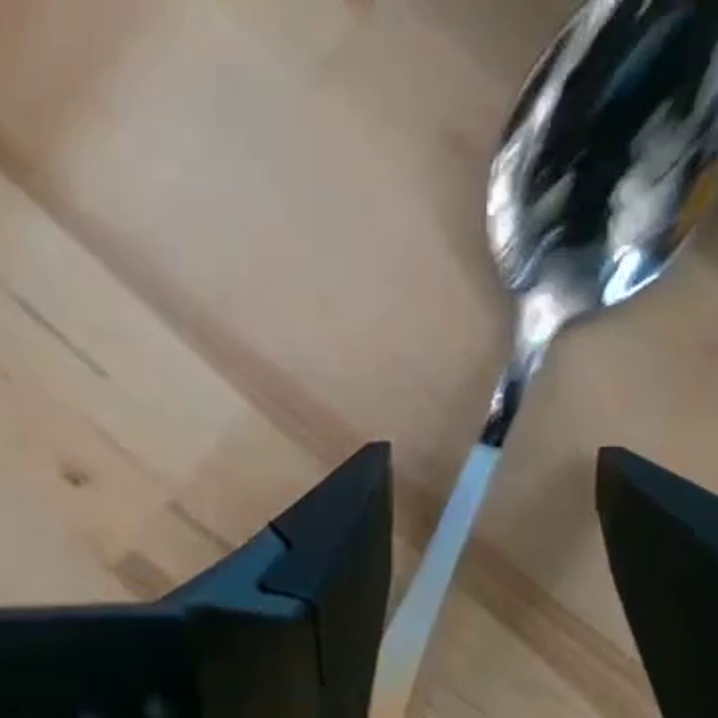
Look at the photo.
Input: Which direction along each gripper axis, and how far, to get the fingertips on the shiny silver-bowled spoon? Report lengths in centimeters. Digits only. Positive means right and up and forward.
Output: 1.6, 5.5, 0.8
